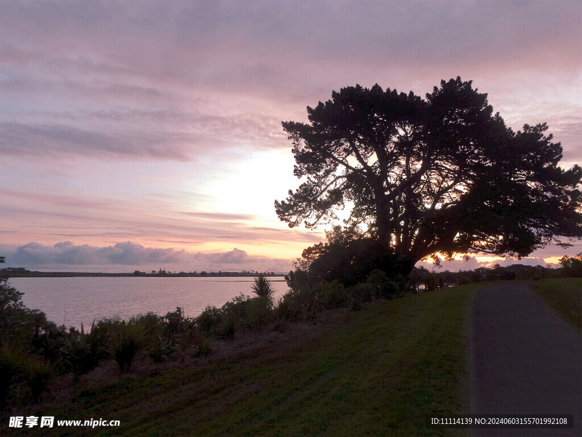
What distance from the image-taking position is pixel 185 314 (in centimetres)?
1558

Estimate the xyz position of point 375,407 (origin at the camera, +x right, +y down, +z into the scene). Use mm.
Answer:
(1346, 2994, 5895)

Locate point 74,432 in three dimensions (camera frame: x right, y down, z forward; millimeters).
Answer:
(-3583, 3545, 6164)

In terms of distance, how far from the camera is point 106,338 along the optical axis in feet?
31.5

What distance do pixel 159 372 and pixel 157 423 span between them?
295cm

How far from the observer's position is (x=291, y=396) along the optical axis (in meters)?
7.02

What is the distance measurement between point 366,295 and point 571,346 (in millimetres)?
12242

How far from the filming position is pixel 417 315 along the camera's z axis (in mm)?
13844

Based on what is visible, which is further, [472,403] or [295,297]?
[295,297]

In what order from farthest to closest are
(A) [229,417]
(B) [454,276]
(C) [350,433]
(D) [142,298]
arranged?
(B) [454,276], (D) [142,298], (A) [229,417], (C) [350,433]

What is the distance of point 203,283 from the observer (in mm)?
57906

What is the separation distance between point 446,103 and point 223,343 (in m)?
19.2

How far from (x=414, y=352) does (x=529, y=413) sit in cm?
315

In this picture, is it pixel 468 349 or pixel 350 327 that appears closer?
pixel 468 349

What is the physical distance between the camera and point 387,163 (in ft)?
85.4

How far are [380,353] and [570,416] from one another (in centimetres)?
417

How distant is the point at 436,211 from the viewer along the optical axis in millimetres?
25031

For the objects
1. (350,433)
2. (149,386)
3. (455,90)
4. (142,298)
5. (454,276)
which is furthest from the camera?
(454,276)

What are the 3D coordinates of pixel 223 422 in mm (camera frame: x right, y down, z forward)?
(-1110, 3331, 6082)

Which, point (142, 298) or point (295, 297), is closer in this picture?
point (295, 297)

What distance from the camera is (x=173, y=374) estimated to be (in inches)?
353

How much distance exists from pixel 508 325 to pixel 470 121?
1550 centimetres

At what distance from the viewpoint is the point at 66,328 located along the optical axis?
10.0 metres
